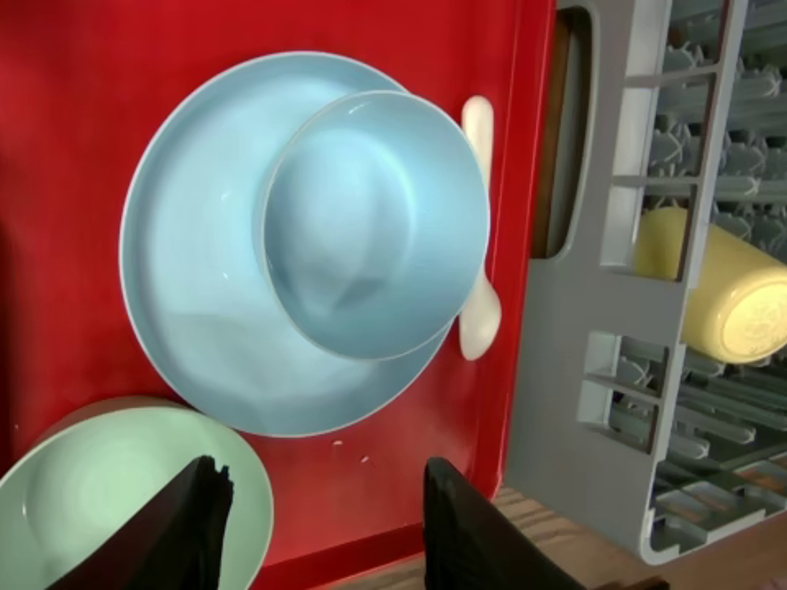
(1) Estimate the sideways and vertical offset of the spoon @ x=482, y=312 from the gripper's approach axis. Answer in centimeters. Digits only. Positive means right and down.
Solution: [9.7, 8.1]
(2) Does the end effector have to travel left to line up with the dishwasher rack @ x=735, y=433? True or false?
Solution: False
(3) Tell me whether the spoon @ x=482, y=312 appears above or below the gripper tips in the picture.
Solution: Above
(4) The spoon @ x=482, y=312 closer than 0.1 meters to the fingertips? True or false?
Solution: False
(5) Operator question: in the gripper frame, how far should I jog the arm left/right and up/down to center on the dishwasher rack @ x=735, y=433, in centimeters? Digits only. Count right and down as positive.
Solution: [26.6, 15.8]
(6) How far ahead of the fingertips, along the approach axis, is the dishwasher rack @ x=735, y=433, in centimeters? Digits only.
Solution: 19.7
